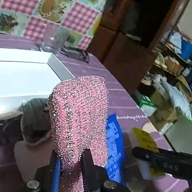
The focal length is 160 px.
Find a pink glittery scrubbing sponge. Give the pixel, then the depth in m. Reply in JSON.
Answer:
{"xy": [79, 119], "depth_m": 0.115}

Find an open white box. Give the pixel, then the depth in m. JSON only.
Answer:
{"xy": [4, 79], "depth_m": 0.314}

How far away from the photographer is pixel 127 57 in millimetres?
877

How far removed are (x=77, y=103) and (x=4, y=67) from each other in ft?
1.051

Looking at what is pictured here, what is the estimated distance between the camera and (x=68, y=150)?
0.333ft

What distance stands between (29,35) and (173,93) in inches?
43.55

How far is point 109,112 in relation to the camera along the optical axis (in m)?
0.408

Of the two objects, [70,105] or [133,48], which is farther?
[133,48]

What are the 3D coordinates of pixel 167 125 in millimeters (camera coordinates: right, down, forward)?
(739, 280, 1510)

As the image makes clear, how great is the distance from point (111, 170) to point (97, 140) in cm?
10.8

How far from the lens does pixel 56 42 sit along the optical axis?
0.505m

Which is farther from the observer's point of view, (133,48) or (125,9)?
(133,48)

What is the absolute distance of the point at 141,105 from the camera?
1.192 metres

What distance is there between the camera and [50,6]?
510 millimetres

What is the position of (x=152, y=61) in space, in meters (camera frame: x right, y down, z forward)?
(0.375, -0.232, 1.008)

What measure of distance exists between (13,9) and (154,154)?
601 millimetres

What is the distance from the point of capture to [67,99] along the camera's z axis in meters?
0.109

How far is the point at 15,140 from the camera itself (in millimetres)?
215

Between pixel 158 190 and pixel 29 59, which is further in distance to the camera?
pixel 29 59
